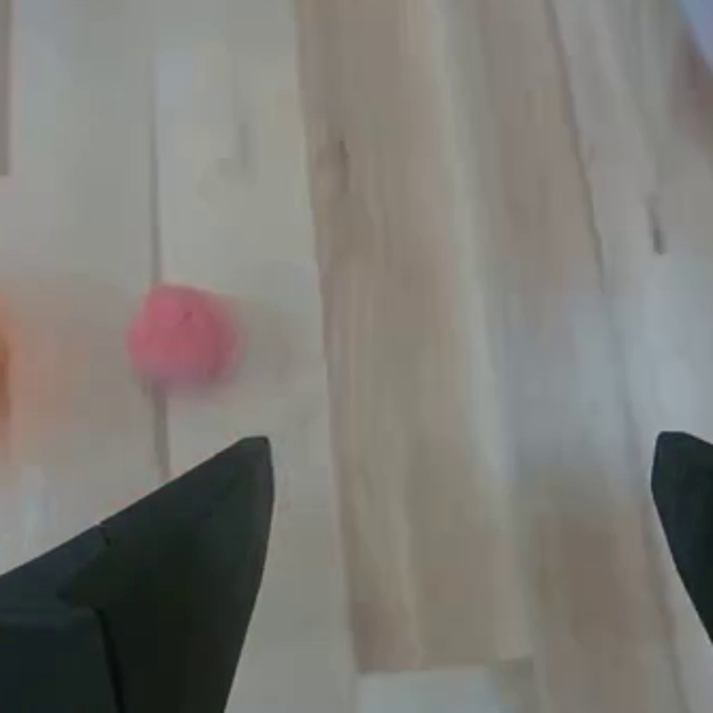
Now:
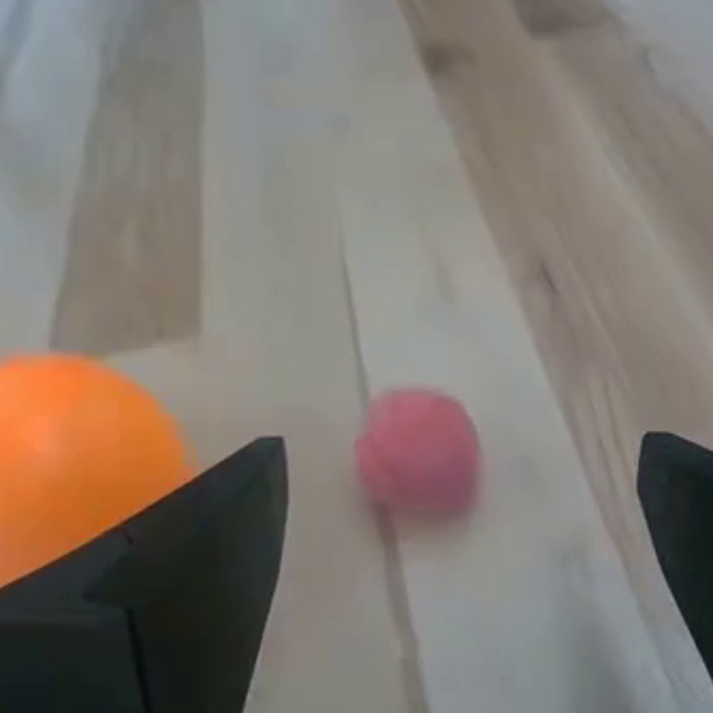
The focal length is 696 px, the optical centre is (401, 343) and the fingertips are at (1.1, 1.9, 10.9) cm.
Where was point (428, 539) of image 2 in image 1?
[191, 399]
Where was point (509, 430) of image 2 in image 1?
[274, 308]
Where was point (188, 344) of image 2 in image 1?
out of view
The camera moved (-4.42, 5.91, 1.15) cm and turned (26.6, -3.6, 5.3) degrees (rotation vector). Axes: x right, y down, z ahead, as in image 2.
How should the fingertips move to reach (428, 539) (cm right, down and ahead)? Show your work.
Match in image 1: (191, 399)
Lens distortion: small
With the camera's turn undone = (191, 399) rotated by (-26.6, 3.6, -5.3) degrees = (231, 781)
Shift in y = 781 - 539 = 242 px
Pixels from centre = 781 - 343 = 438 px
Depth = (focal length * move down - pixels from centre * move ahead) / shift = (696 * 5.91 - 438 * 1.15) / 242 = (4113.36 - 503.7) / 242 = 3609.66 / 242 = 14.9 cm
Right of the camera = (x - centre x) * depth / focal length = (428 - 401) * 14.9 / 696 = 0.6 cm
Down from the camera = (y - centre y) * depth / focal length = (539 - 343) * 14.9 / 696 = 4.2 cm
From the fingertips = (right, down, depth) - fingertips = (0.6, 4.2, 14.9) - (1.1, 1.9, 10.9) = (-0.5, 2.3, 4.0) cm
Between the fingers? no
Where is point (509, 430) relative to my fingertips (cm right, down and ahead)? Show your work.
Match in image 1: (274, 308)
Lens distortion: small
With the camera's turn undone = (274, 308) rotated by (-26.6, 3.6, -5.3) degrees = (323, 659)
Shift in y = 659 - 430 = 229 px
Pixels from centre = 659 - 343 = 316 px
Depth = (focal length * move down - pixels from centre * move ahead) / shift = (696 * 5.91 - 316 * 1.15) / 229 = (4113.36 - 363.4) / 229 = 3749.96 / 229 = 16.4 cm
Right of the camera = (x - centre x) * depth / focal length = (509 - 401) * 16.4 / 696 = 2.5 cm
Down from the camera = (y - centre y) * depth / focal length = (430 - 343) * 16.4 / 696 = 2.0 cm
From the fingertips = (right, down, depth) - fingertips = (2.5, 2.0, 16.4) - (1.1, 1.9, 10.9) = (1.4, 0.1, 5.5) cm
Between the fingers? no
